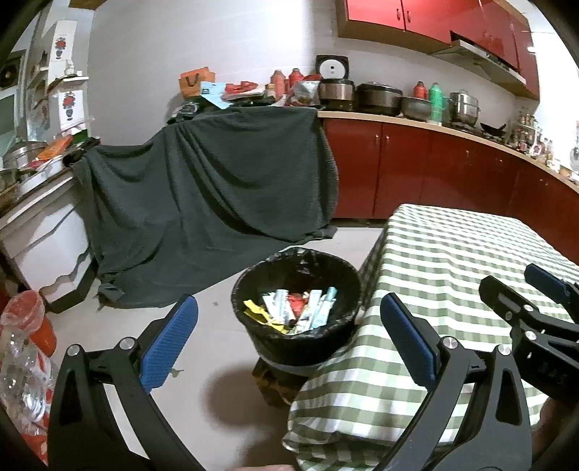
dark green ribbed cloth visible: 1
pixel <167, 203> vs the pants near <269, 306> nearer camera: Pants not visible
pixel <403, 84> depth (from camera) (metres): 1.4
pixel <224, 67> depth value (metres): 1.4
spatial distance the green-and-white checked cloth near <452, 261> to pixel <138, 134> (metres): 2.4
pale tiled floor position in the image: <216, 320>
